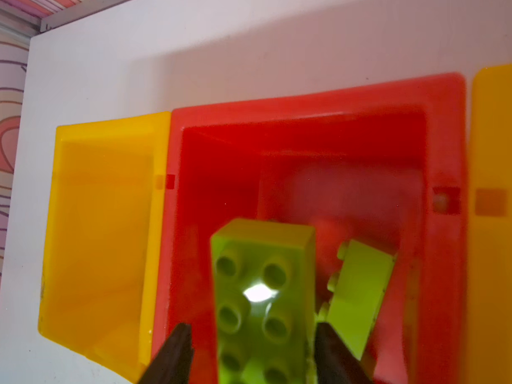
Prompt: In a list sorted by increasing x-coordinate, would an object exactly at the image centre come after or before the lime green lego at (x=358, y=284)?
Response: Before.

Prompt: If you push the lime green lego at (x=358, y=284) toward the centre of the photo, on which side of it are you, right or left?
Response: Right.

